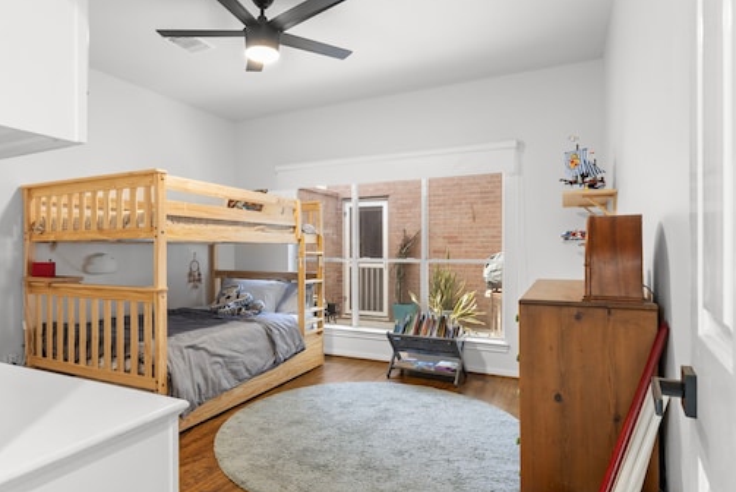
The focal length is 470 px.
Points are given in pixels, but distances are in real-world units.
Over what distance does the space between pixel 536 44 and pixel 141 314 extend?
12.2ft

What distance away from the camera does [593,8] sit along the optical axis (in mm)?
3003

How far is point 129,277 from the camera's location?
4.03 m

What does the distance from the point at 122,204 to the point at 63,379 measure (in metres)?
1.96

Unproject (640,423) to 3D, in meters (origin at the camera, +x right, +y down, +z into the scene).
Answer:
(0.74, 0.49, 1.33)

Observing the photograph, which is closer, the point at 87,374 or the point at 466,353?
the point at 87,374

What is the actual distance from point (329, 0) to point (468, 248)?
3.23 metres

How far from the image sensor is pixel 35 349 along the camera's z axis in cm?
315

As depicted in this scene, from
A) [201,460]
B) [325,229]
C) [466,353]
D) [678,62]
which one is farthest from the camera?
[325,229]

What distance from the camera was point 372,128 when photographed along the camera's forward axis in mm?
4557

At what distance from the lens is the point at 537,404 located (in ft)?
5.26

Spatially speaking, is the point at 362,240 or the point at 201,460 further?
the point at 362,240

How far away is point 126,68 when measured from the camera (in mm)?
3675

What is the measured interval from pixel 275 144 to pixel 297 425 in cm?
313

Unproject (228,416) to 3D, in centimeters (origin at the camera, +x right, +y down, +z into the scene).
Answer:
(-91, 111, 299)

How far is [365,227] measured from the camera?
5112 mm

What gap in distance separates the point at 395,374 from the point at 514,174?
1964mm

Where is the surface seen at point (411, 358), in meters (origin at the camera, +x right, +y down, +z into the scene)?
(0.38, 0.98, 4.15)

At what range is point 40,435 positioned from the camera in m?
0.80

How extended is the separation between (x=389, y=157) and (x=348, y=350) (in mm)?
1928

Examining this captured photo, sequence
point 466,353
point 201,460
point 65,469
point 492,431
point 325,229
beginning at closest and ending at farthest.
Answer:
point 65,469
point 201,460
point 492,431
point 466,353
point 325,229

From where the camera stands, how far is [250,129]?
16.9 feet
